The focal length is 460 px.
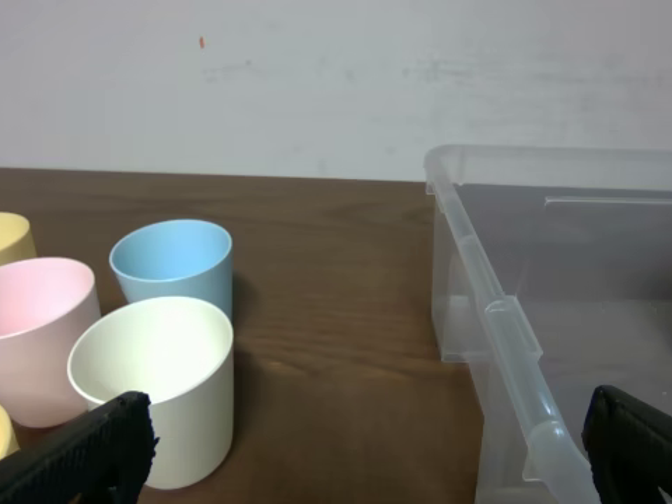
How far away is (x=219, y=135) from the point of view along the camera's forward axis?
58.2 cm

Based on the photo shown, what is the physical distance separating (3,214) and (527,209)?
1.269 ft

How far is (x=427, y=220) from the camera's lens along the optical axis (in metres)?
0.517

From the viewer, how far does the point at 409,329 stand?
36.0cm

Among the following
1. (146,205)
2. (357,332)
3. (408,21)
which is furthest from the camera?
(146,205)

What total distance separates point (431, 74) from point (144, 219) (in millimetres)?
364

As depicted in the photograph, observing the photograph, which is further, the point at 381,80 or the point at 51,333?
the point at 381,80

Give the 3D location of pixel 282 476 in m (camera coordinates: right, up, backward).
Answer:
(-0.030, -0.127, -0.257)

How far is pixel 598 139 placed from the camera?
54.0cm

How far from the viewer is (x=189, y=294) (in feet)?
0.941

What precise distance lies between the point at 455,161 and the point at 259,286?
0.664 feet

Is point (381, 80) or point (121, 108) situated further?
point (121, 108)

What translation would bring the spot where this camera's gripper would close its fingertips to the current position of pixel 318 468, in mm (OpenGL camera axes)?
(-14, -90, -166)

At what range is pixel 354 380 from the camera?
0.317 m

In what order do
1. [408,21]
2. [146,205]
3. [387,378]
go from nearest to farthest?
[387,378] < [408,21] < [146,205]

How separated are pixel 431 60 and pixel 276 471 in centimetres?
44.7

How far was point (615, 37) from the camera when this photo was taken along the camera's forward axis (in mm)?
478

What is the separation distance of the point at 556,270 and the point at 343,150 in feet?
1.018

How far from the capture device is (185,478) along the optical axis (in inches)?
9.68

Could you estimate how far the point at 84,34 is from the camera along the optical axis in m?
0.530

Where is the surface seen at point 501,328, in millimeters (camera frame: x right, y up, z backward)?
(62, -28, -166)

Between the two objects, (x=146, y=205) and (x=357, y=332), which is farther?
(x=146, y=205)

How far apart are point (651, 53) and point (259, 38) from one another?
1.436 feet

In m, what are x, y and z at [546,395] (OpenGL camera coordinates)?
(0.066, -0.045, -0.138)

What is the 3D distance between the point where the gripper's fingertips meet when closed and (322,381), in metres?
0.228

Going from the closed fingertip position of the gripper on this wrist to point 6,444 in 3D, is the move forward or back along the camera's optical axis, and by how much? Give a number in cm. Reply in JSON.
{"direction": "forward", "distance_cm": 8.8}

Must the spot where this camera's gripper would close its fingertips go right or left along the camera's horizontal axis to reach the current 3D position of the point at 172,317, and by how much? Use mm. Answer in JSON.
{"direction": "left", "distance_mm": 97}
